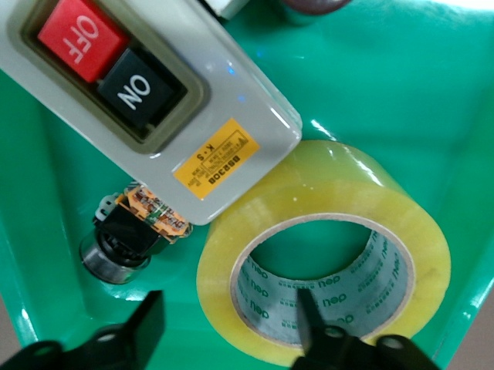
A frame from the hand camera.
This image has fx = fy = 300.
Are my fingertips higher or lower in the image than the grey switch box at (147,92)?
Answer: lower
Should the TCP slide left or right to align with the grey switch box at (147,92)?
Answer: left
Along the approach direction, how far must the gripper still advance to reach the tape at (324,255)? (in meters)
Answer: roughly 0.020 m
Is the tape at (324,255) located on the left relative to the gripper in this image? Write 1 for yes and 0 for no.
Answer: 0
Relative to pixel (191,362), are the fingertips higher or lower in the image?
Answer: higher
